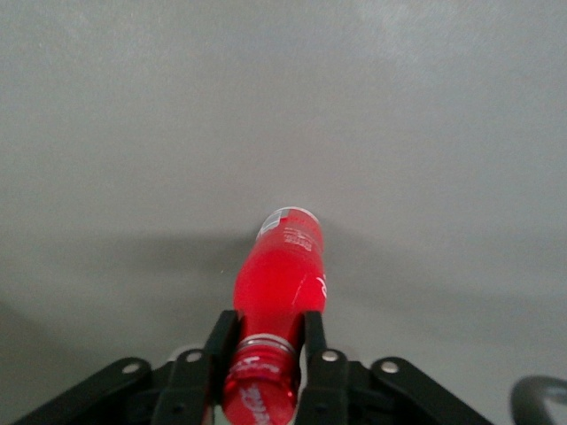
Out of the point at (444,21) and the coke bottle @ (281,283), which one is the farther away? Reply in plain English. Depth comparison of the point at (444,21) and the coke bottle @ (281,283): the farther is the point at (444,21).
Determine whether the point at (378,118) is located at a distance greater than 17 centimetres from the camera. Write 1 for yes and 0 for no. 1
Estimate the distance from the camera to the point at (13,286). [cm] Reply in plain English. From where the picture was taken, the point at (13,286) is about 31.5 centimetres away.
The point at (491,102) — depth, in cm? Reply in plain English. Looking through the camera, the point at (491,102) is about 25.6 centimetres away.
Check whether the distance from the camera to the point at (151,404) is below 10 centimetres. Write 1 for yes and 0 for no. 1
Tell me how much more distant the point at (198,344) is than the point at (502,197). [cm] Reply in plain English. The difference in camera distance, the point at (198,344) minus the point at (502,197), is 4.6 centimetres.
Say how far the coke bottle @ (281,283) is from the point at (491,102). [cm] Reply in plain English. The straight-line distance between the coke bottle @ (281,283) and the point at (491,102) is 22.0 centimetres.
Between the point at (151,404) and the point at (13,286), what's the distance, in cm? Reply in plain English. The straight-line distance between the point at (151,404) and the point at (13,286) is 32.4 centimetres.
